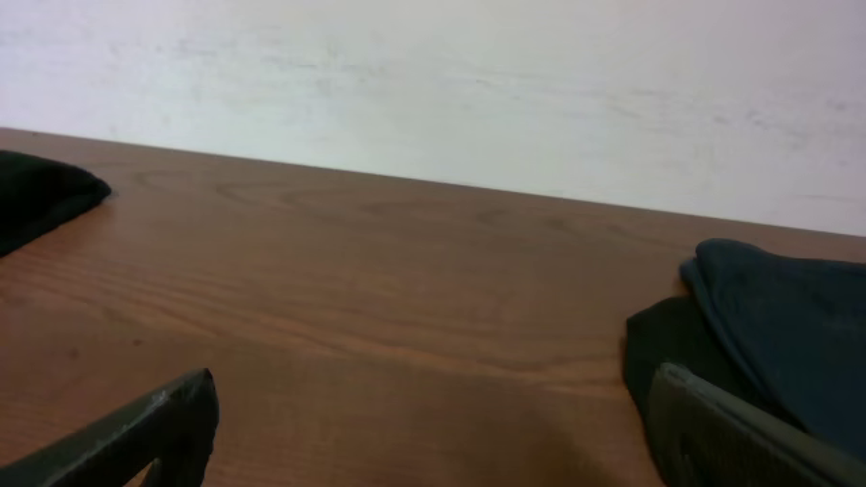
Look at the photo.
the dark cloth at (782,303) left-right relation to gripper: Right.
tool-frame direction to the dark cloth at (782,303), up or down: Down.
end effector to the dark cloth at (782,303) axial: 22.7 cm.
